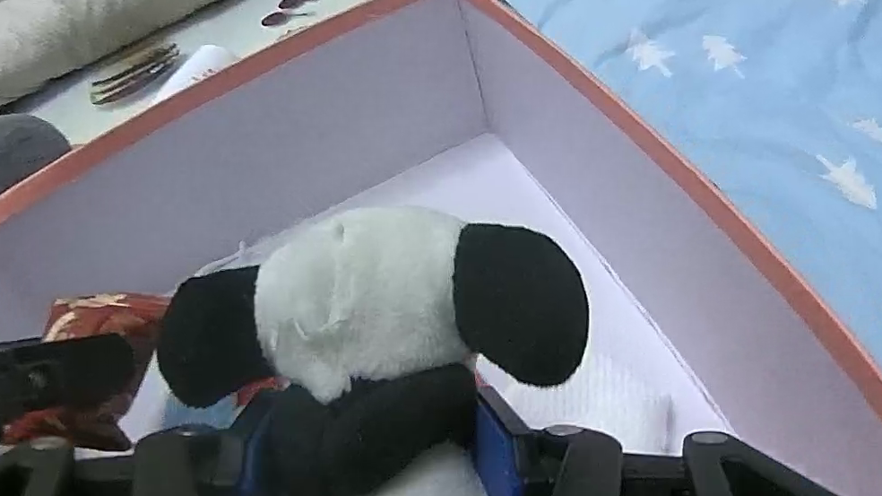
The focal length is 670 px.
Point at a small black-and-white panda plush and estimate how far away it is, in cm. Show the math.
Position in the image: (378, 308)
Edges: (315, 224), (438, 444)
Size in pixels = sqrt((438 - 315)**2 + (444 - 224)**2) = 252 px
Real size ~ 5.0 cm
Distance = focal length * real size / size in pixels = 670 * 5.0 / 252 = 13.3 cm
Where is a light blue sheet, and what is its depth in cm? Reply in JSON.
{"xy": [861, 115], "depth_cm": 33.4}
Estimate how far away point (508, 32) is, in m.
0.296
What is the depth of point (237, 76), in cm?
33.0
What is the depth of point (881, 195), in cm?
29.7
